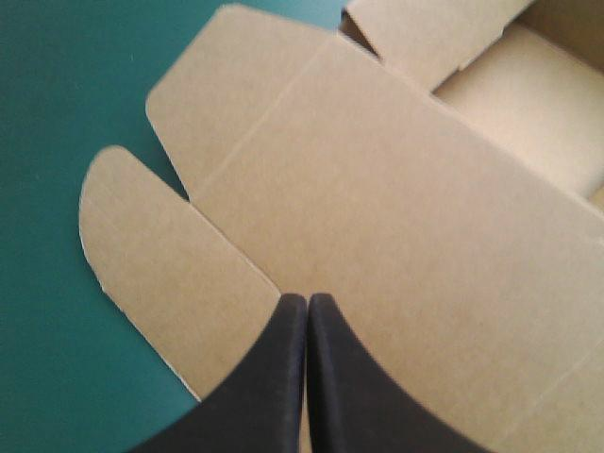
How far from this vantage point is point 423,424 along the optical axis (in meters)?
0.067

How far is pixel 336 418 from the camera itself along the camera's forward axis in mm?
68

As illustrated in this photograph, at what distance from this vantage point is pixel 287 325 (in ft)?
0.325

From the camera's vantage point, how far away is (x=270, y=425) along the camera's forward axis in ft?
0.214

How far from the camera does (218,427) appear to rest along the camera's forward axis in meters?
0.064

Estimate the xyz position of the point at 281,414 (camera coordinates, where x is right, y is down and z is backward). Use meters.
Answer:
(-0.003, 0.031, -0.068)

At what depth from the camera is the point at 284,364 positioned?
0.276 ft

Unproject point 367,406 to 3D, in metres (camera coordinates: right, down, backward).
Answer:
(0.010, 0.031, -0.071)

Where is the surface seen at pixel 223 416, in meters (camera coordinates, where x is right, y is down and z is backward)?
(-0.011, 0.031, -0.068)

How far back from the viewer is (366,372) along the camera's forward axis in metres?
0.082

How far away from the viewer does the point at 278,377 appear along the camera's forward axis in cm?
8.0

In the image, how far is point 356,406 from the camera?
71mm
